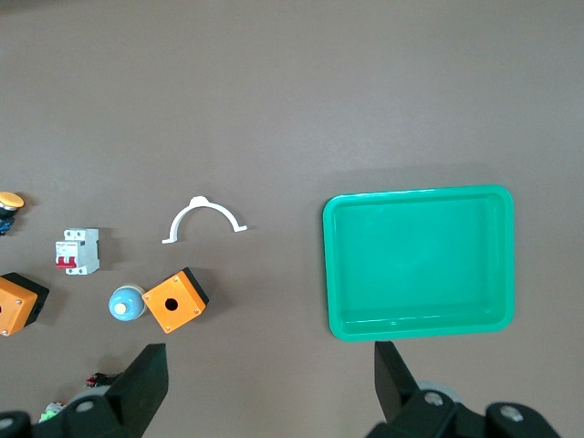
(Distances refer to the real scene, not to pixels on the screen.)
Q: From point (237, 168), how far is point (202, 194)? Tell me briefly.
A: Around 0.079m, point to point.
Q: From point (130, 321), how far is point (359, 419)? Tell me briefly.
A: Around 0.469m, point to point.
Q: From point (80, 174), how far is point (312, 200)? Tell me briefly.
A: Around 0.417m, point to point.
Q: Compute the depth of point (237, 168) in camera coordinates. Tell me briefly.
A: Somewhere near 0.626m.
